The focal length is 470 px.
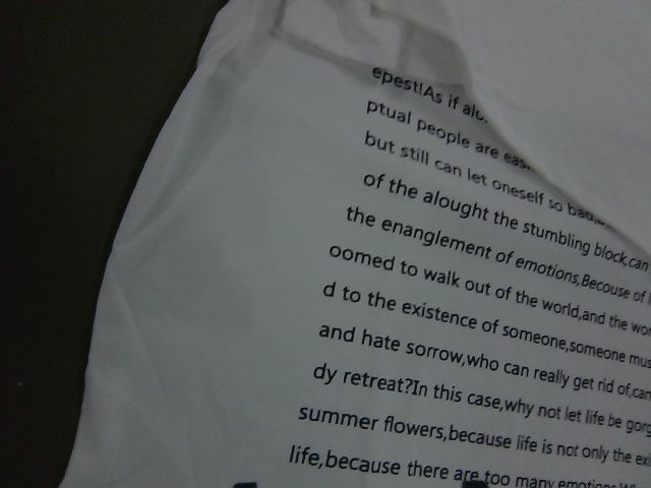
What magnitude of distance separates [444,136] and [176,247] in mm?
166

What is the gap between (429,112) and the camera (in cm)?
28.0

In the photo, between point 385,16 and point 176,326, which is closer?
point 176,326

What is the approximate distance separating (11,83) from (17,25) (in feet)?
0.089

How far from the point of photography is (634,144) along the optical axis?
0.337 m

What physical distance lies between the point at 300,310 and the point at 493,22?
21.8cm

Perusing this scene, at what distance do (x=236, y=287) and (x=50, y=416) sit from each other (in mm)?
99

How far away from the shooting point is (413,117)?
0.276m

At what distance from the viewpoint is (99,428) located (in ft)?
0.700

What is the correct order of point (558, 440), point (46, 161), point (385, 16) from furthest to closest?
1. point (558, 440)
2. point (385, 16)
3. point (46, 161)

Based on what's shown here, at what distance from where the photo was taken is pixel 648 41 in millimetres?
349

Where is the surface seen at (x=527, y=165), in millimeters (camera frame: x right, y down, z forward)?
(129, -53, 304)

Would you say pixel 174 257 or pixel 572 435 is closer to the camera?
pixel 174 257

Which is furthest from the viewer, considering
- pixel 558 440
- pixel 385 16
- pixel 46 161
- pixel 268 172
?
pixel 558 440

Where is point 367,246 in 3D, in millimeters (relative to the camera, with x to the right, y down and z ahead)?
(23, 0, 261)

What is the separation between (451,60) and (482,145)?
0.180 feet

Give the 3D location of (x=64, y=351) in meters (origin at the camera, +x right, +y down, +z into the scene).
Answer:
(-0.117, 0.047, 0.211)

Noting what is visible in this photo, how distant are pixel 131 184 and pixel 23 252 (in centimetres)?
5.5

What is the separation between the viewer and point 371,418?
0.253 m

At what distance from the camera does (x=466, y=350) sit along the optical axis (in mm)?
277

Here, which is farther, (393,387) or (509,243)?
(509,243)

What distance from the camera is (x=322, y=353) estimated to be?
0.248 m

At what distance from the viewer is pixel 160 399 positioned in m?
0.223
